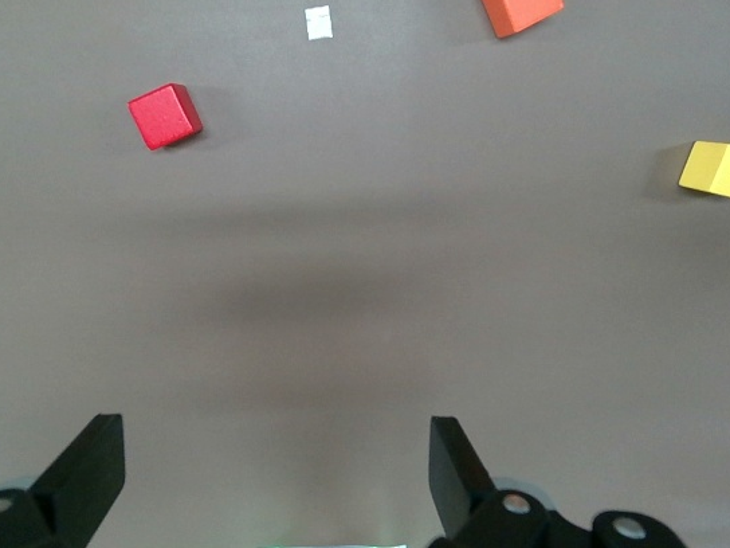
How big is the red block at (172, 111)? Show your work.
True span ~ 5.7 cm
Opposite edges: (138, 127), (192, 103)
Span in pixels = sqrt((192 - 138)**2 + (127 - 103)**2) = 59 px
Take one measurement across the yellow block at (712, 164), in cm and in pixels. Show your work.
True span ~ 5.0 cm
Opposite edges: (707, 191), (717, 142)
Span in pixels = sqrt((717 - 707)**2 + (191 - 142)**2) = 50 px
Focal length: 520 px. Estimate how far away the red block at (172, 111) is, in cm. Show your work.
Depth = focal length * true span / span in pixels = 520 * 5.7 / 59 = 50.2 cm
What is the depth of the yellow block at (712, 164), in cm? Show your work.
Depth = focal length * true span / span in pixels = 520 * 5.0 / 50 = 52.0 cm
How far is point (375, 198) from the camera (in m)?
0.563
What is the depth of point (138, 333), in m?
0.600
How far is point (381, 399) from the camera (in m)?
0.623
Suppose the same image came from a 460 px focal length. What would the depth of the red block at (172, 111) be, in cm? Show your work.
Depth = focal length * true span / span in pixels = 460 * 5.7 / 59 = 44.4 cm
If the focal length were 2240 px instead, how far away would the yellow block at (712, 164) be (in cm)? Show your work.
Depth = focal length * true span / span in pixels = 2240 * 5.0 / 50 = 224.0 cm
